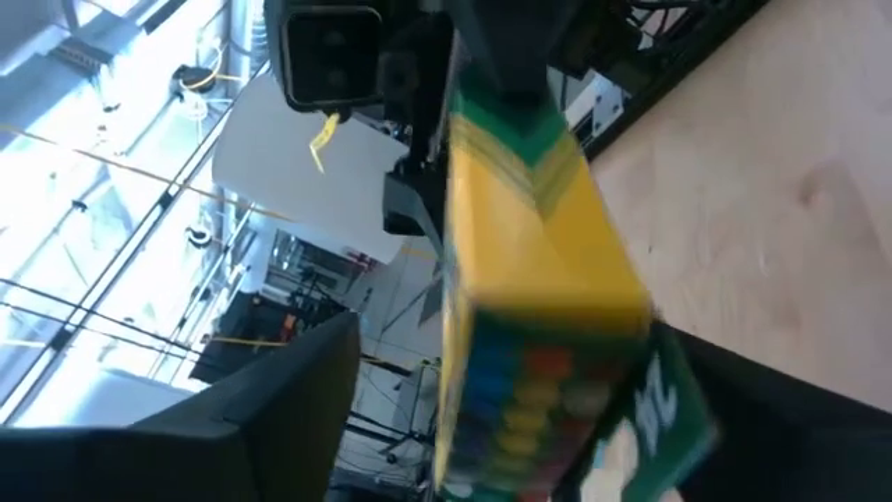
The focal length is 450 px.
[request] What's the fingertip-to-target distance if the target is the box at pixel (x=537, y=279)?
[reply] approx. 0.038 m
